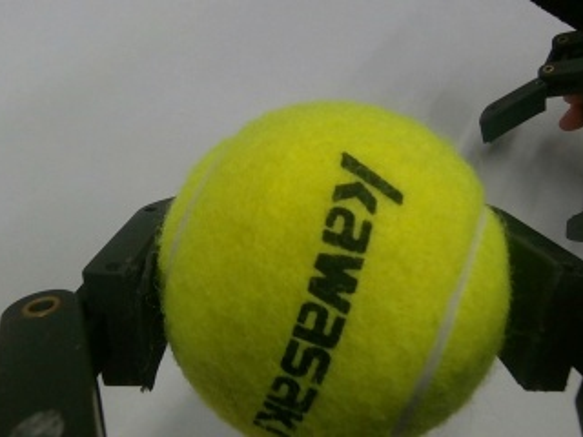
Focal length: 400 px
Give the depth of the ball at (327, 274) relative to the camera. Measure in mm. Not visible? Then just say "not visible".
around 43 millimeters
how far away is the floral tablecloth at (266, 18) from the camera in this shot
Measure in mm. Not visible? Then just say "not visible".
not visible
